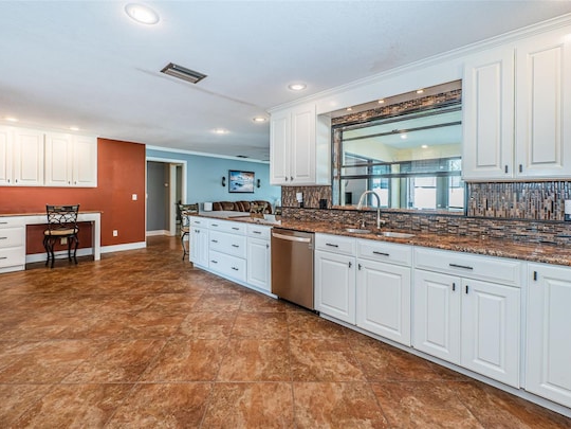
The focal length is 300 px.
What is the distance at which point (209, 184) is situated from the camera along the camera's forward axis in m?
8.16

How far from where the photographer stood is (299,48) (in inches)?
91.6

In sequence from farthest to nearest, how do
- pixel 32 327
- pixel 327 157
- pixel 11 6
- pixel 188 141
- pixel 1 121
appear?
pixel 188 141, pixel 1 121, pixel 327 157, pixel 32 327, pixel 11 6

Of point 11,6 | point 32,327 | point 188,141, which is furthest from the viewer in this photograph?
point 188,141

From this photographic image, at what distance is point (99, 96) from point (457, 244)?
3945 mm

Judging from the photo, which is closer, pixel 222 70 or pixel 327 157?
pixel 222 70

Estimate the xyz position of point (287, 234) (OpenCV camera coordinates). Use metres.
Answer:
(0.01, 0.21, 3.08)

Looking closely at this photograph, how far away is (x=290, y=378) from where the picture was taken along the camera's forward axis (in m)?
1.93

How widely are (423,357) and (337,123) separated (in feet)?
8.35

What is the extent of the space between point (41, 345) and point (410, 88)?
3.73 meters

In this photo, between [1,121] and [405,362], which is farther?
[1,121]

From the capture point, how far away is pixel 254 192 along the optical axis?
9478mm

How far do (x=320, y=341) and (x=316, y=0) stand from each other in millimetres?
2396

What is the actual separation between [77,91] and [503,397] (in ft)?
15.1

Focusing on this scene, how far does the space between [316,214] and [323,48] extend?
191 centimetres

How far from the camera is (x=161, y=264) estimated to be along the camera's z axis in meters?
5.03

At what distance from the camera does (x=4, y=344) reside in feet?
7.59

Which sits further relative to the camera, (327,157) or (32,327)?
(327,157)

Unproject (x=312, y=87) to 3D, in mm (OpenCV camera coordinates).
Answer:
(283, -1345, 3161)

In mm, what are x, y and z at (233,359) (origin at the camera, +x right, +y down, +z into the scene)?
(-380, 1048, 2149)

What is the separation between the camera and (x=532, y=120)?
2039mm

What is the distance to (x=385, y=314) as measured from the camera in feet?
7.57

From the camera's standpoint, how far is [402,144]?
3.01m
